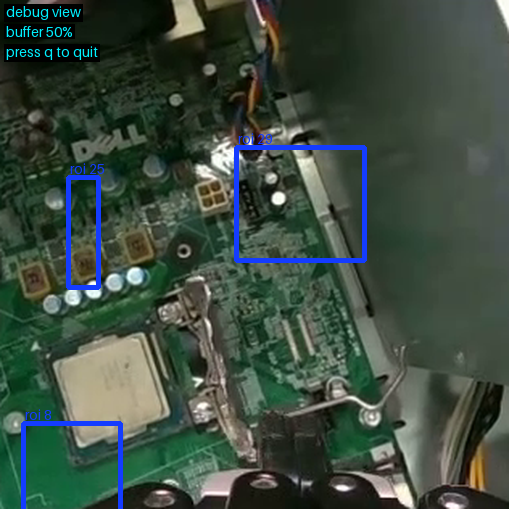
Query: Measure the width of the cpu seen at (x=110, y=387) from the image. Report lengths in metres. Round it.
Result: roughly 0.03 m
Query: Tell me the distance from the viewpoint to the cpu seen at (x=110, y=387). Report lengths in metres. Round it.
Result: Roughly 0.22 m.
